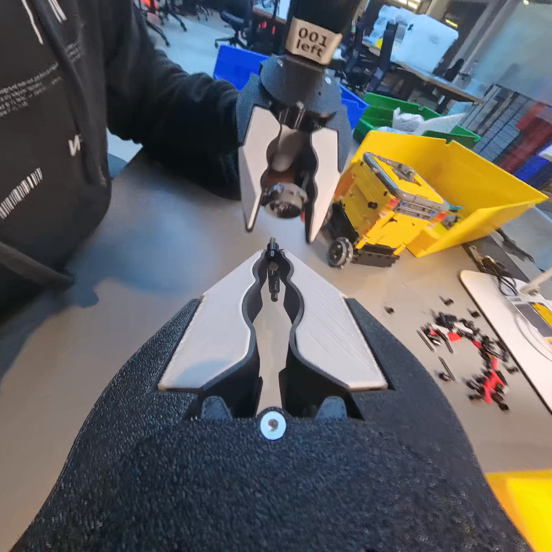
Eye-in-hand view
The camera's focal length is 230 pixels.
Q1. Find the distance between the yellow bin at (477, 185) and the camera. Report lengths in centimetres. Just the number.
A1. 48.6

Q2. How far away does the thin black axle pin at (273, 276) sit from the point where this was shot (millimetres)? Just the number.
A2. 141

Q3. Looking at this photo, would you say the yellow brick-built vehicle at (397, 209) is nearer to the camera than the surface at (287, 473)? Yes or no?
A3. No

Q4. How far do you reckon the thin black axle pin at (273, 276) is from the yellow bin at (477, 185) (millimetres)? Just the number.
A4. 580

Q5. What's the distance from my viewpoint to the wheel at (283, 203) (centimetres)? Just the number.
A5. 17.5

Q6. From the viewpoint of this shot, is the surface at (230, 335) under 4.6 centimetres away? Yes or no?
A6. No

